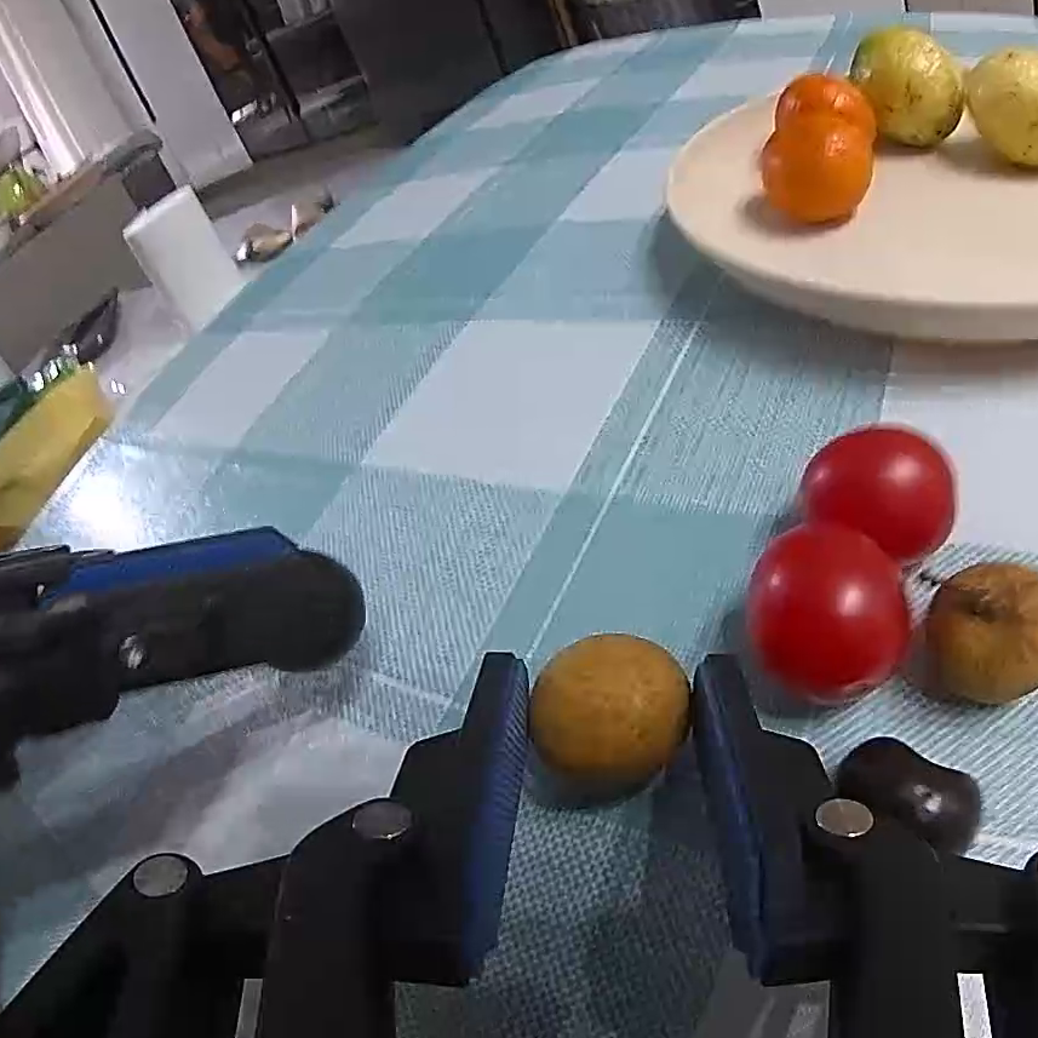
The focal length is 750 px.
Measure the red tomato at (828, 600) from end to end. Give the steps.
Real span ≈ 3.2 cm
Endpoints: (828, 523), (828, 701)
Span in pixels = 701 - 523 = 178 px
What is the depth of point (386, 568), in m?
0.20
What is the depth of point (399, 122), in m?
2.34
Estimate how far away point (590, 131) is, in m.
0.39
